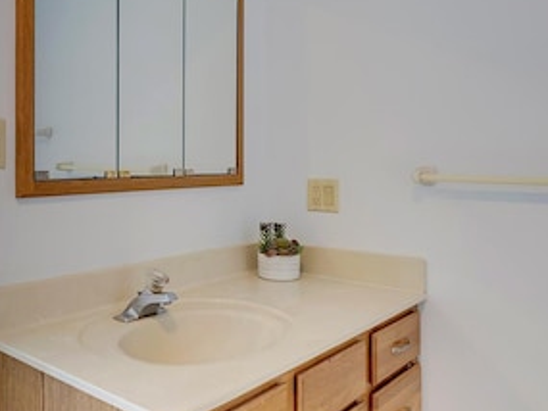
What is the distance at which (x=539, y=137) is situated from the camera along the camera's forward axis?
63.5 inches

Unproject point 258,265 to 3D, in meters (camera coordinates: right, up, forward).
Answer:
(-0.07, -0.20, 1.83)

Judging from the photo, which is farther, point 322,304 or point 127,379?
point 322,304

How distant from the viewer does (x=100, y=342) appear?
1084 mm

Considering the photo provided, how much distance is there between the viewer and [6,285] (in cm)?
107

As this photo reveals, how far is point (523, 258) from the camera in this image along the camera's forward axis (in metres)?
1.66

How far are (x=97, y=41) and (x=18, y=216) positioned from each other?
510 millimetres

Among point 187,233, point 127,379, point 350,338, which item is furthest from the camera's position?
point 187,233

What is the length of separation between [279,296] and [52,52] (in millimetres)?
932

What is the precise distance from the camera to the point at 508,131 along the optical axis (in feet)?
5.39

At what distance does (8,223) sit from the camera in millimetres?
1070

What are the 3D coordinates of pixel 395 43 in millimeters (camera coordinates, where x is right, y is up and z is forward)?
(352, 512, 1738)

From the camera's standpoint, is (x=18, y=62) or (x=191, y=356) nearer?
(x=18, y=62)

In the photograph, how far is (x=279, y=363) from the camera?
3.49 ft

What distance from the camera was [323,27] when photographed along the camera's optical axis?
71.7 inches

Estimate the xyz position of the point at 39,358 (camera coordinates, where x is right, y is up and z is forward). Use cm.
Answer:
(-46, -30, 96)

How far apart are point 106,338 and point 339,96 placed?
3.69ft

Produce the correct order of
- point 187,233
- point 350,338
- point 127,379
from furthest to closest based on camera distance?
point 187,233, point 350,338, point 127,379

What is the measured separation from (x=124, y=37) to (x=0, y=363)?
35.2 inches

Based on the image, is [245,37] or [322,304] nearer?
[322,304]

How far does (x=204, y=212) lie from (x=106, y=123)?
0.49 m

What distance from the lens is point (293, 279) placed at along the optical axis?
1.79m

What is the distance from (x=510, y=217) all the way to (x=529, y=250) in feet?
0.31
